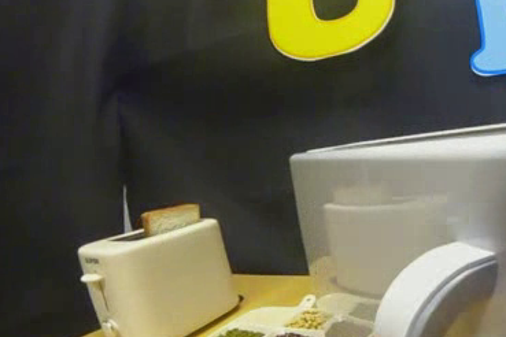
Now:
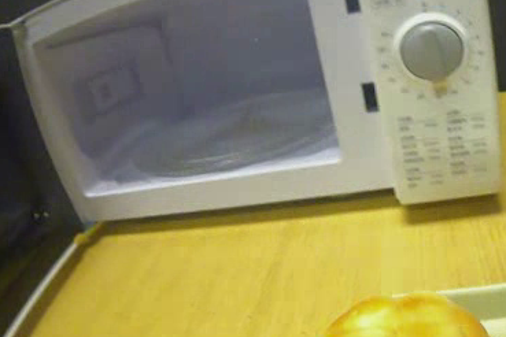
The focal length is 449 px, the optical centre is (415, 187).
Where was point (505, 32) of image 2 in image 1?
out of view
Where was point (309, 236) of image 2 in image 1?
out of view
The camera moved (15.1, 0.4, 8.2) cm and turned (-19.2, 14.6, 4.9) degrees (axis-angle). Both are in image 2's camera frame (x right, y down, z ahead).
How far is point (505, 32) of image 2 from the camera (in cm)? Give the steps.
Match in image 1: out of view, so can't triangulate
Depth ≈ 57.1 cm
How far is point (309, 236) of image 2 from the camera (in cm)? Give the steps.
Match in image 1: out of view, so can't triangulate
Depth ≈ 31.8 cm
